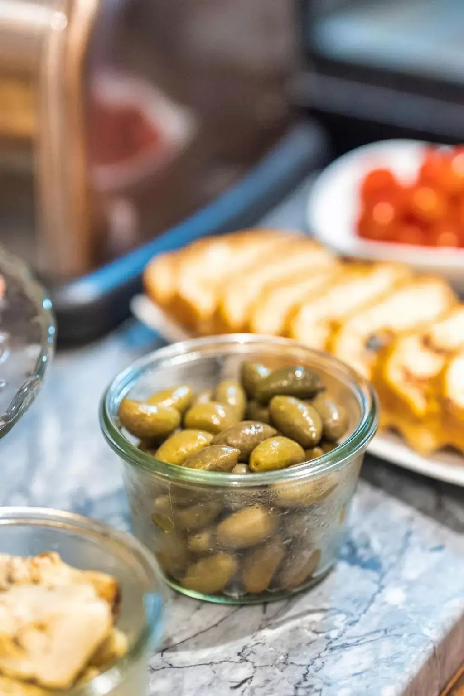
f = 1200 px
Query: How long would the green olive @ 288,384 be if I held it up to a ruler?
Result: around 0.026 m
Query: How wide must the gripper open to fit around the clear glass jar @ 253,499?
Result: around 0.101 m
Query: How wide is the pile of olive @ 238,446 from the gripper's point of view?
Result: around 0.090 m
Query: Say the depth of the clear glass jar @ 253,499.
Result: around 0.436 m
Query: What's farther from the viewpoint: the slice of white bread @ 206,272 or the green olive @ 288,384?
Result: the slice of white bread
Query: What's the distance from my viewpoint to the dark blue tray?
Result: around 0.698 m
